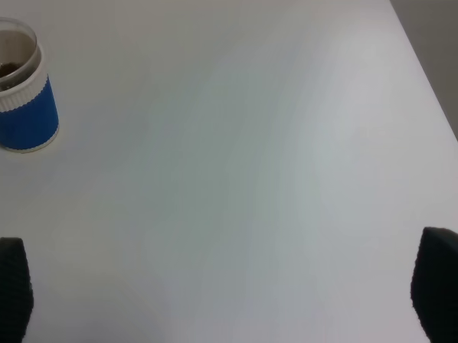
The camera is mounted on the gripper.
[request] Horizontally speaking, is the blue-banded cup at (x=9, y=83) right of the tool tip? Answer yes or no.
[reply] No
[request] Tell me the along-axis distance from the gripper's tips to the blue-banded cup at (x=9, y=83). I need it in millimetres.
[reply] 243 mm along the approach axis.
